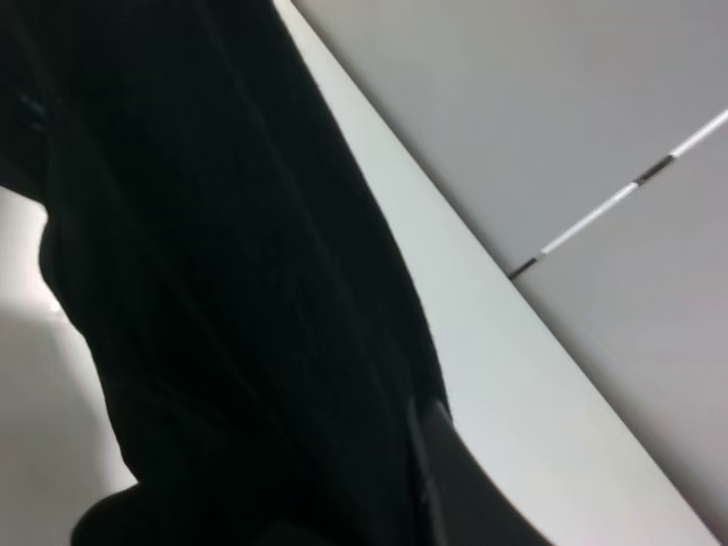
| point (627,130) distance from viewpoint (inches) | 27.4 |
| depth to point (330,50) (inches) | 33.2 |
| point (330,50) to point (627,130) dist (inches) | 14.2 |
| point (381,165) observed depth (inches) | 30.4 |
